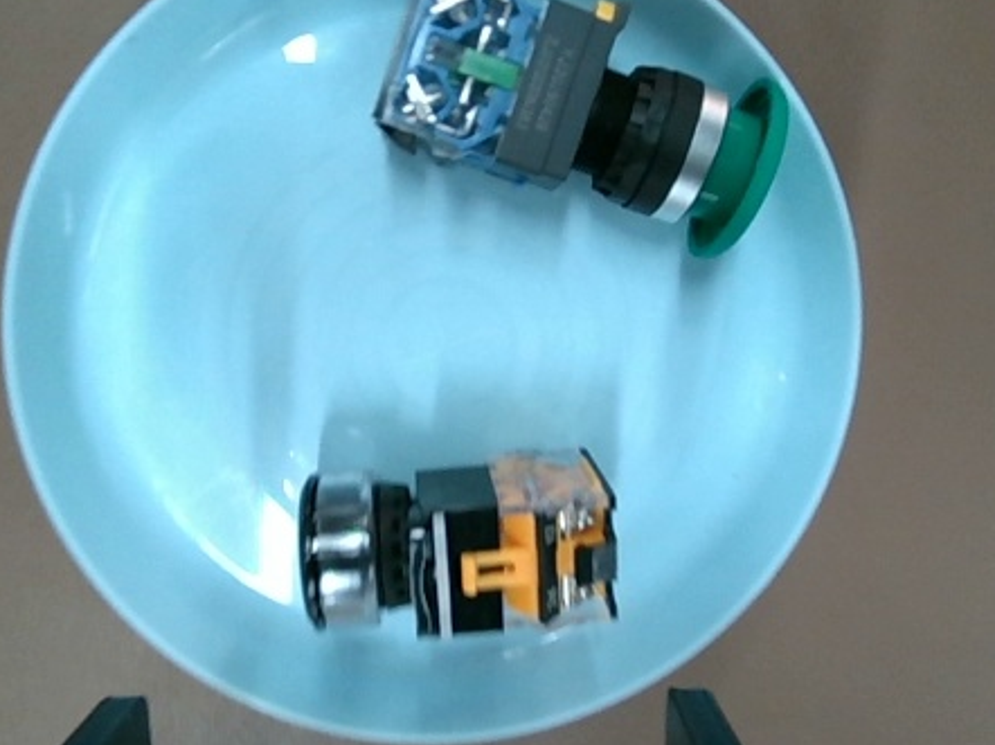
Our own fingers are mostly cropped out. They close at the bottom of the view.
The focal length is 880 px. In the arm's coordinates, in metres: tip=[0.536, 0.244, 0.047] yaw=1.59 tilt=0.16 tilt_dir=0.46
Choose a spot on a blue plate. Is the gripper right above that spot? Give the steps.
Blue plate: at (260, 298)
Where the gripper would land: (412, 579)
Offset right in the image ≈ -0.033 m
Offset up in the image ≈ 0.072 m
Image right, in the arm's axes = (cos(yaw), sin(yaw)) = (cos(1.59), sin(1.59)) = (-0.019, 1.000)
Image up, in the arm's axes = (-sin(yaw), cos(yaw)) = (-1.000, -0.019)
Move = offset right × image right + offset up × image up = -0.033 × (-0.019, 1.000) + 0.072 × (-1.000, -0.019) = (-0.071, -0.034) m
New position = tip + move = (0.536, 0.244) + (-0.071, -0.034) = (0.465, 0.210) m
Length of the move = √((-0.071)² + (-0.034)²) = 0.079 m
Lined up (within 0.02 m)? 0.079 ≥ 0.02, so no
